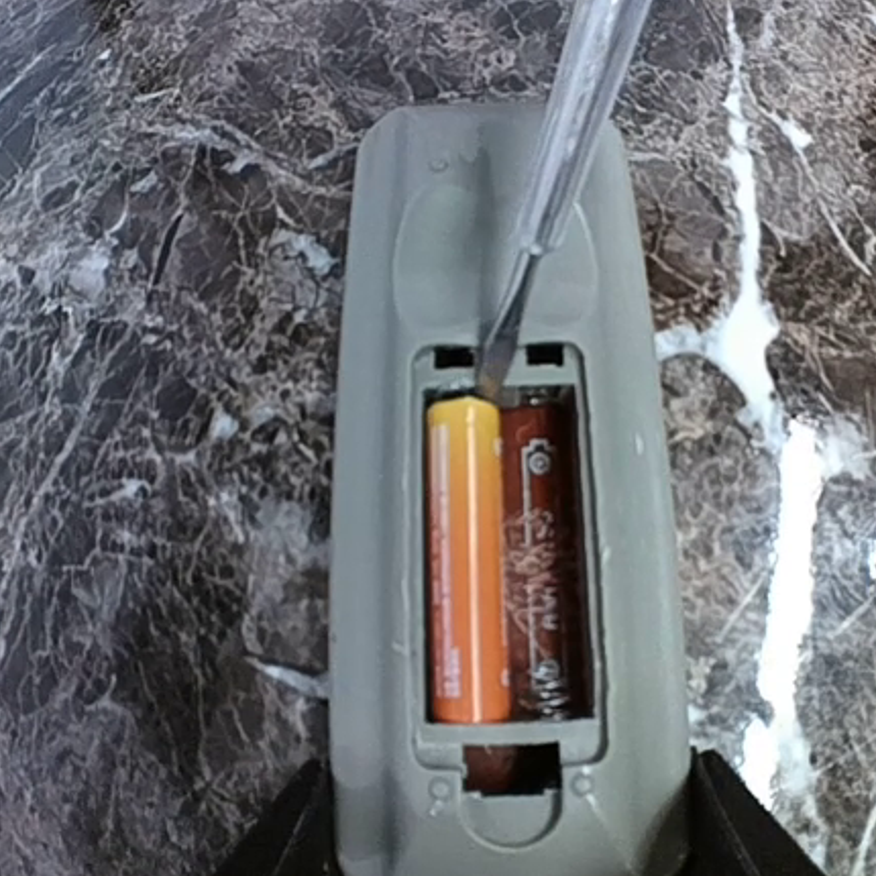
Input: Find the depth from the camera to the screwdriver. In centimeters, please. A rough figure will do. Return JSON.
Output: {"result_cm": 8}
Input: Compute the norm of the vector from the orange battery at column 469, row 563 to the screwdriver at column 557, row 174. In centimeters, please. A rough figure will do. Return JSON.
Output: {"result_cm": 5}
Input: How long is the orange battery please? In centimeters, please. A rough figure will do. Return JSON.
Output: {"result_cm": 4}
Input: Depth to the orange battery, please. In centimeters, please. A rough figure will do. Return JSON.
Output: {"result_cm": 9}
